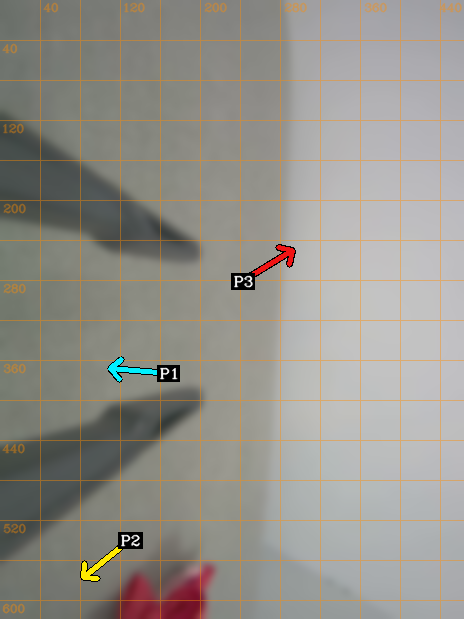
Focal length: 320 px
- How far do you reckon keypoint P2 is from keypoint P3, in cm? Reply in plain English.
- The distance separating keypoint P2 and keypoint P3 is roughly 53.7 centimeters.
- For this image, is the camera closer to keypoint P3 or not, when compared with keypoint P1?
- nope
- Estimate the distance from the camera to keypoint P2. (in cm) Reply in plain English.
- From the look of it, keypoint P2 is 21.0 centimeters from the camera.
